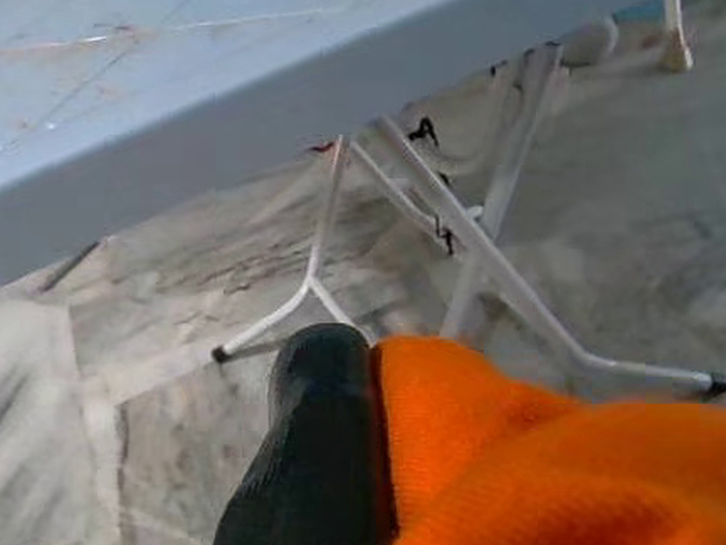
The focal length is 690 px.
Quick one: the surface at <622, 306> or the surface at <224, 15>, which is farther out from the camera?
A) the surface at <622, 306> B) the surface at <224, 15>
A
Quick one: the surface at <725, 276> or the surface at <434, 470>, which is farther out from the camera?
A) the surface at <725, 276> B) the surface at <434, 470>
A
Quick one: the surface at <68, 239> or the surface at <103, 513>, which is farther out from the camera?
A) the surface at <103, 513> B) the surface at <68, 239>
A
